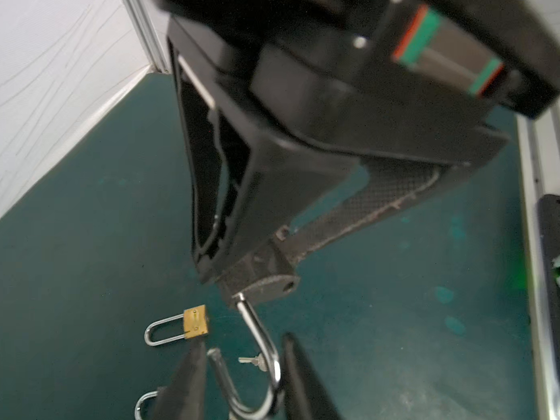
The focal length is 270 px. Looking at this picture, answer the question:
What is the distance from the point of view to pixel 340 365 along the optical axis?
279 mm

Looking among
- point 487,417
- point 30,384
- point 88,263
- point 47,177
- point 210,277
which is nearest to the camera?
point 210,277

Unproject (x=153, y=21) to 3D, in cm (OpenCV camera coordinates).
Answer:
(-29.4, -41.3, 58.0)

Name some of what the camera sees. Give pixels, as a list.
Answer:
- shackle (256, 329)

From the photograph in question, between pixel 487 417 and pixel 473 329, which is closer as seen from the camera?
pixel 487 417

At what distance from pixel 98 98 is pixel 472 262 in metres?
0.707

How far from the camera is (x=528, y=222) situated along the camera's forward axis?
34.6 centimetres

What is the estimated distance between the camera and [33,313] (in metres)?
0.320

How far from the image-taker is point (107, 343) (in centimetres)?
29.8

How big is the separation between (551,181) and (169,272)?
47.9 centimetres

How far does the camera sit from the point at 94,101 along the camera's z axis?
53.6 cm

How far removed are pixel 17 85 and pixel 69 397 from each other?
466 mm

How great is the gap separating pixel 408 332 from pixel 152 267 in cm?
30.3

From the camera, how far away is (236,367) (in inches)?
11.06

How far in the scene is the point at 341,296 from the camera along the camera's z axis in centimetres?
31.4

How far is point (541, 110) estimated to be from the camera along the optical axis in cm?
7.2

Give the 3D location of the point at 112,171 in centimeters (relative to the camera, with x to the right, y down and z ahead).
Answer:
(-30.4, -6.5, 45.1)

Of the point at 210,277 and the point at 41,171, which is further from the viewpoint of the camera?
the point at 41,171
